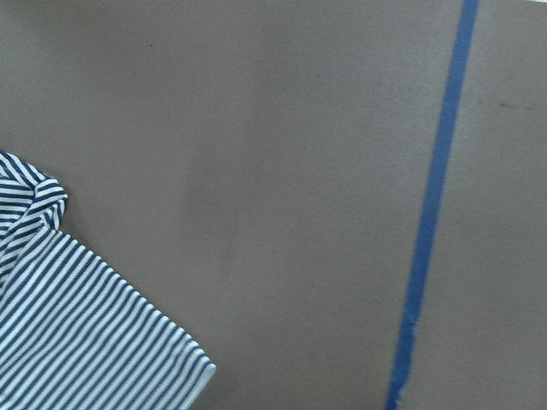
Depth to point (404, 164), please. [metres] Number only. 0.253
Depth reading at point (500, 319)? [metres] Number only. 0.227
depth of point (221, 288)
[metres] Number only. 0.250
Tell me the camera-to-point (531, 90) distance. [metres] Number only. 0.253
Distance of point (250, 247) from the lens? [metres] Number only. 0.254
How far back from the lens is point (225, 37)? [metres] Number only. 0.289
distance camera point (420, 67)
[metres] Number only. 0.265
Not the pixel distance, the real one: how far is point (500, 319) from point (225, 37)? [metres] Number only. 0.259
